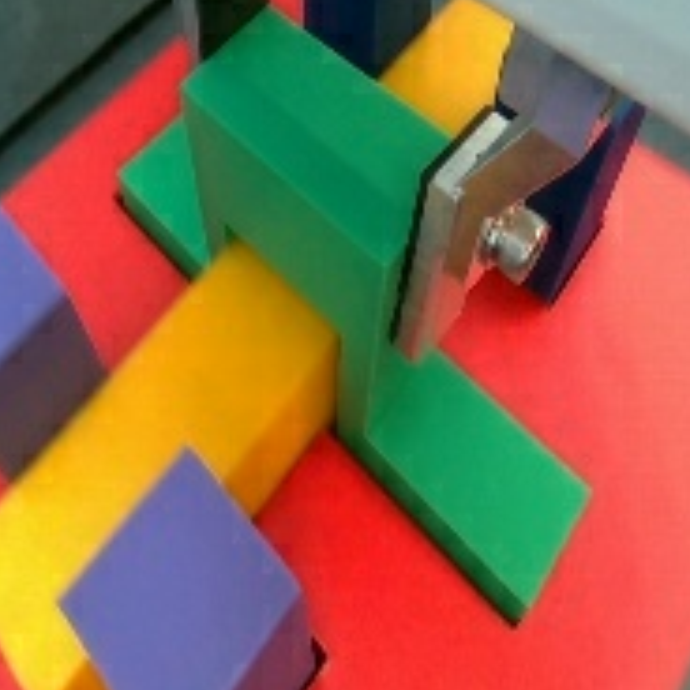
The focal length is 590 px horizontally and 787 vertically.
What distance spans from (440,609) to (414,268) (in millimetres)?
68

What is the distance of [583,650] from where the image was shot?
14.6 cm

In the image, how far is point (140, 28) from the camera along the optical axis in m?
0.330

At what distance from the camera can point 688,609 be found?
0.151 meters

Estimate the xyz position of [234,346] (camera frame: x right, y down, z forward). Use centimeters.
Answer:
(-2.8, 0.0, 14.6)

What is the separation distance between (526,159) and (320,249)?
0.153ft

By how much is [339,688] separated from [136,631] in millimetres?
64

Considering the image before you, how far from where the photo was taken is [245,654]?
9.3 centimetres

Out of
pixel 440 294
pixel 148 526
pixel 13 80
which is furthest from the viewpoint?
pixel 13 80

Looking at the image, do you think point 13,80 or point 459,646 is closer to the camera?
point 459,646

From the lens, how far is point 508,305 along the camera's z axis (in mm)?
186

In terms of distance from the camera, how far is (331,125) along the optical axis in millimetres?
132

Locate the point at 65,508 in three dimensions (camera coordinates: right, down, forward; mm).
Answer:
(-64, 28, 129)

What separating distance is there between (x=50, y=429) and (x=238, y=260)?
0.058m

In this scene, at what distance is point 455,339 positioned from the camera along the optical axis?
18.1cm

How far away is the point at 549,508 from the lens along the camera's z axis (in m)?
0.155

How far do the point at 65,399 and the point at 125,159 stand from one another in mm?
97

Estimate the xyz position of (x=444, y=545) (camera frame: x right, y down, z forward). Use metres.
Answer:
(0.026, 0.040, 0.160)

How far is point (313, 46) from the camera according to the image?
14.3 centimetres

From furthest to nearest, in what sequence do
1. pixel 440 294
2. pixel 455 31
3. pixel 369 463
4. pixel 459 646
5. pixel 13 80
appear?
pixel 13 80 → pixel 455 31 → pixel 369 463 → pixel 459 646 → pixel 440 294

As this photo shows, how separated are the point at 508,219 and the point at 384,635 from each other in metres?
0.082

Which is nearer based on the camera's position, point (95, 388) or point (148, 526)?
point (148, 526)

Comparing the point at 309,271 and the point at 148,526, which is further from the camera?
the point at 309,271
